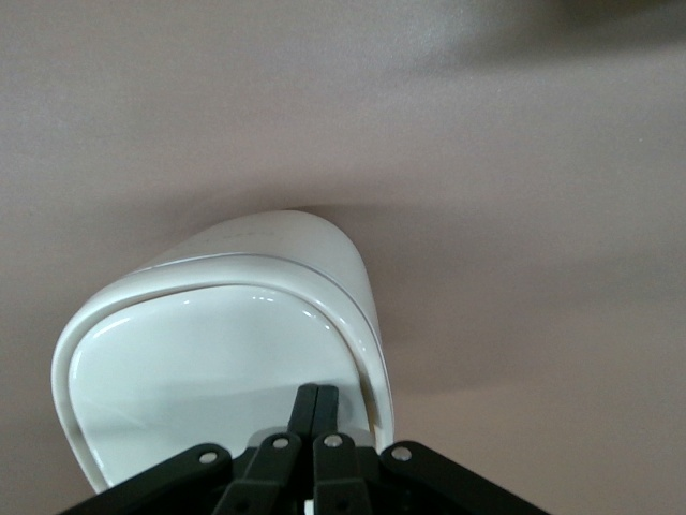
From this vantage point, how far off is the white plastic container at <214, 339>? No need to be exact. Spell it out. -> fifteen centimetres
